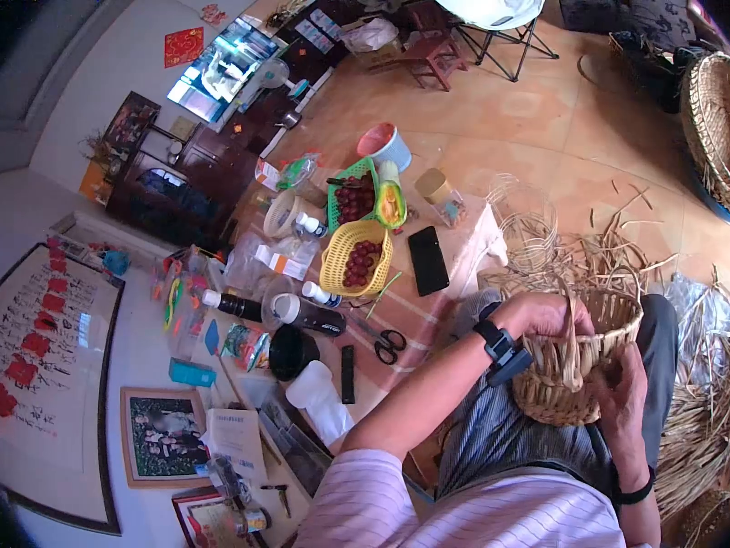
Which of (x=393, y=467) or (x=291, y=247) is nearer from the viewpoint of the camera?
(x=393, y=467)

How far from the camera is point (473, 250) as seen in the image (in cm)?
59.6

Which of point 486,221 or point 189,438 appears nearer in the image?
point 486,221

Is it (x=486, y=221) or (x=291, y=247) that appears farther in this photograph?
(x=291, y=247)

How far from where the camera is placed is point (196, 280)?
1.402m

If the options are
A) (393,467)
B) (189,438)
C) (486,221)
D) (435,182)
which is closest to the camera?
(393,467)

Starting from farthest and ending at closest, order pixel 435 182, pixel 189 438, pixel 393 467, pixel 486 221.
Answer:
1. pixel 189 438
2. pixel 486 221
3. pixel 435 182
4. pixel 393 467

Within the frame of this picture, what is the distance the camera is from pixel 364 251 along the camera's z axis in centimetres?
74.5

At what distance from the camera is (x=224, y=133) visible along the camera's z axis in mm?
2583

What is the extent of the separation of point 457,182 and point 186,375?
4.520 feet

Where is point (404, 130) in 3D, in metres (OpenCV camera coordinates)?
(0.230, -0.862, 1.514)

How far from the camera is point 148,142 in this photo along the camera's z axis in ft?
6.663

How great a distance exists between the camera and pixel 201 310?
1.164 m

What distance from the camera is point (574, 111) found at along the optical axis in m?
0.829

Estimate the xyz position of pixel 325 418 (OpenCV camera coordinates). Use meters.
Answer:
(-0.105, 0.374, 0.656)

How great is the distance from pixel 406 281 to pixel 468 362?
0.366 metres

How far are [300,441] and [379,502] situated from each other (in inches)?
25.64

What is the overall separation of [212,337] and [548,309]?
113.4cm

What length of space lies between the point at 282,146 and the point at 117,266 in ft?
6.663

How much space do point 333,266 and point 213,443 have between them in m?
0.679

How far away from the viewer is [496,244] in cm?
64.6

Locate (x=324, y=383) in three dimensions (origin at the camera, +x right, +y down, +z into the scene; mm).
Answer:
(-104, 277, 670)

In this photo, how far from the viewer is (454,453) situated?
15.98 inches
